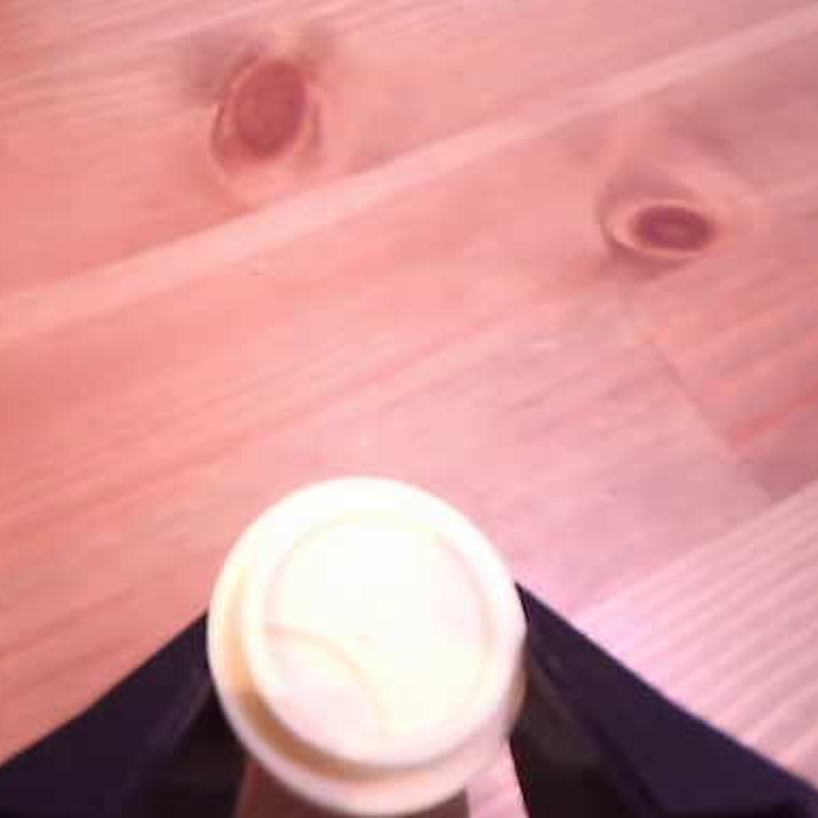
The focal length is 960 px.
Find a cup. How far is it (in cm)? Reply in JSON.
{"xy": [366, 624], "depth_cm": 10.4}
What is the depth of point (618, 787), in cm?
8.1
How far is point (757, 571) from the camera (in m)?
0.161
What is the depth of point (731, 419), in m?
0.173
